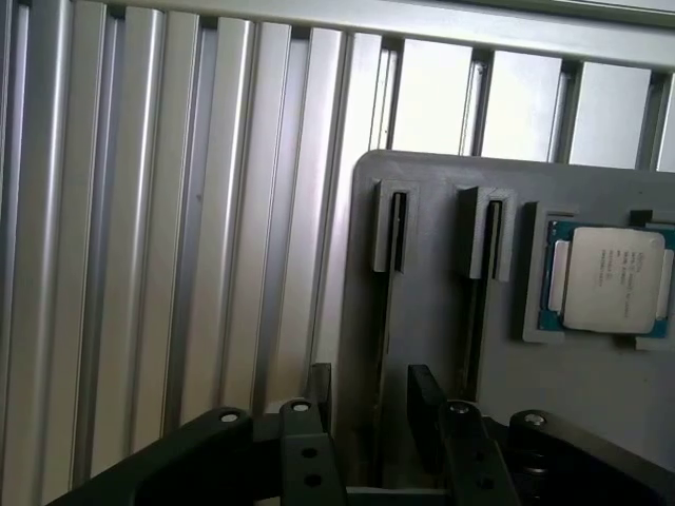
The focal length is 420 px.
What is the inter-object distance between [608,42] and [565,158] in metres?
0.053

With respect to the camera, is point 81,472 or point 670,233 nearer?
point 670,233

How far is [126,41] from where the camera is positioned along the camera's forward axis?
0.177 meters

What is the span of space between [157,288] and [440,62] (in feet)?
0.521

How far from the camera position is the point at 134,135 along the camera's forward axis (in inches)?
7.09

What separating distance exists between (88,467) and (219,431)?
14.3 centimetres

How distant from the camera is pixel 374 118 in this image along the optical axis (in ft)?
0.594

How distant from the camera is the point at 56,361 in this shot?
0.186 meters

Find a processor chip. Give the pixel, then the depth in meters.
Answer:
(612, 278), 0.164 meters

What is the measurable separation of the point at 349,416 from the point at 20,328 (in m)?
0.153

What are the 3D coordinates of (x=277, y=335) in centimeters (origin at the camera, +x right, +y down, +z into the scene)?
(-2.6, 3.5, 18.6)

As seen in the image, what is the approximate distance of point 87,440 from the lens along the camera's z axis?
0.189 m

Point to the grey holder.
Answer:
(444, 328)

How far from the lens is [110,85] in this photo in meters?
0.180

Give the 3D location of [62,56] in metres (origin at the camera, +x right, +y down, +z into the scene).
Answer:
(-0.119, -0.088, 0.178)

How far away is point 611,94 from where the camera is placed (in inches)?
7.07

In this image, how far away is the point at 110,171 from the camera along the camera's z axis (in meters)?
0.183
